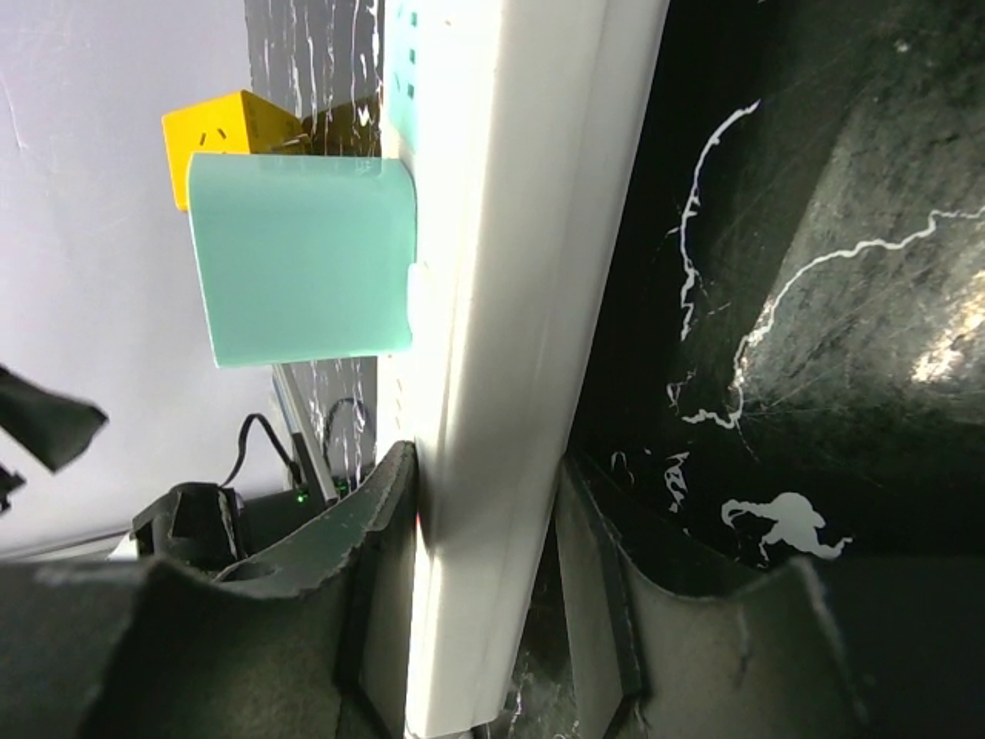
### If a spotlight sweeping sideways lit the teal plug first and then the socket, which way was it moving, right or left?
right

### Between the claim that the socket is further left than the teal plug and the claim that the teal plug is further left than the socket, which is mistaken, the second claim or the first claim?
the first claim

